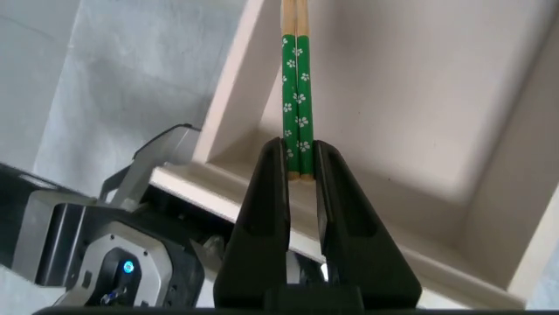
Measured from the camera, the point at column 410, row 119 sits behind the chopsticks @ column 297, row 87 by twenty-six centimetres.
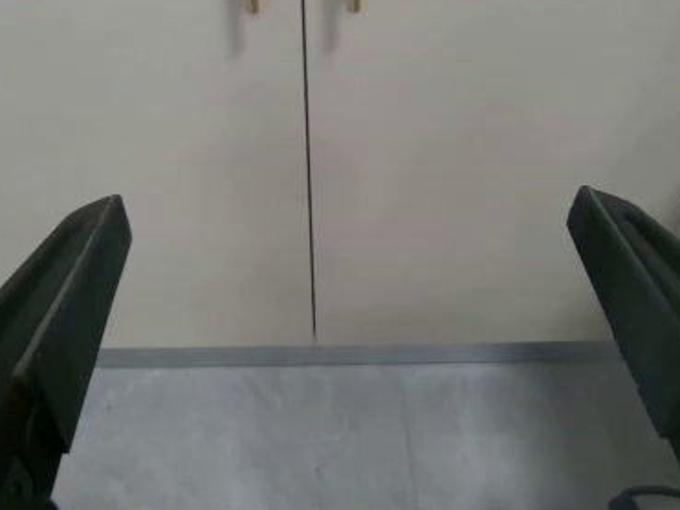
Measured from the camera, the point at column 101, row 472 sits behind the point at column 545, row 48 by twenty-four centimetres.
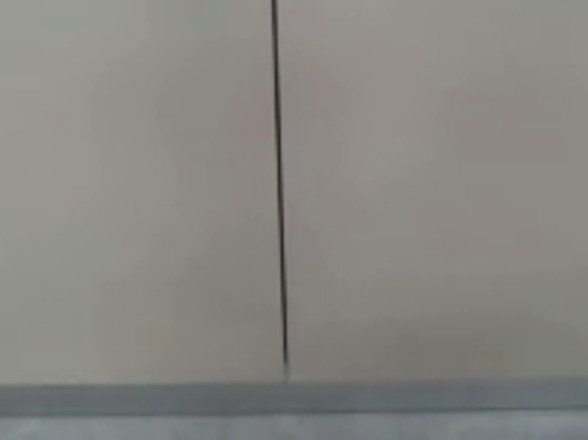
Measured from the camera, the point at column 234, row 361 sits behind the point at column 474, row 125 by fifteen centimetres.
